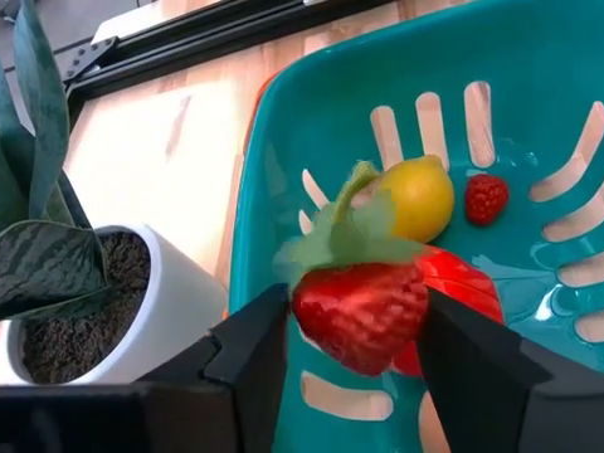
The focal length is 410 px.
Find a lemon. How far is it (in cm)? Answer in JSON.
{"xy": [414, 198], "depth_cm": 20.8}
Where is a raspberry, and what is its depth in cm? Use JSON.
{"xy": [486, 198], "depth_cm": 21.9}
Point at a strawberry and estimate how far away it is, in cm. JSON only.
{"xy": [361, 310], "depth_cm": 9.0}
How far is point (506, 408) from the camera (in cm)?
6.2
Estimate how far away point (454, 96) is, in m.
0.225
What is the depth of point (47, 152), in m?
0.136
